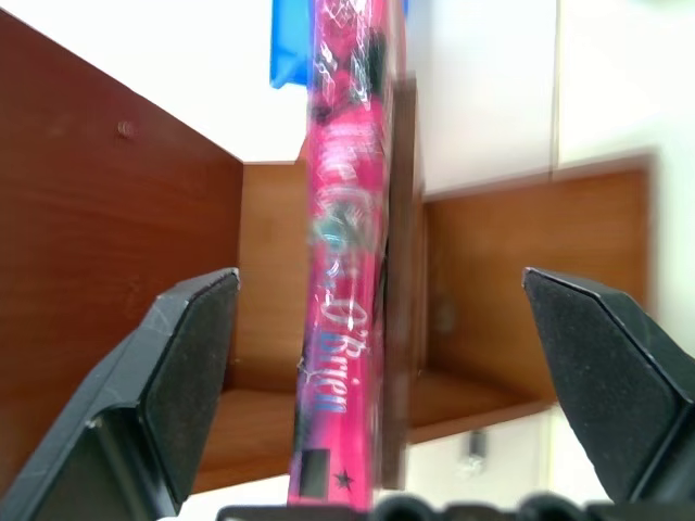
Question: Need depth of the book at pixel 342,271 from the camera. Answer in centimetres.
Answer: about 12.3 cm

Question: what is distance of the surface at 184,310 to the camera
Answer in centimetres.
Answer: about 7.5 cm

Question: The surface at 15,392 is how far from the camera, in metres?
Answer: about 0.161 m

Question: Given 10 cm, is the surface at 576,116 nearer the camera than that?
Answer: no

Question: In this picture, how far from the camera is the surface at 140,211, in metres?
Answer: about 0.227 m

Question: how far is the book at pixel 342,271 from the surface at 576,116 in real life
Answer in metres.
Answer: about 0.264 m

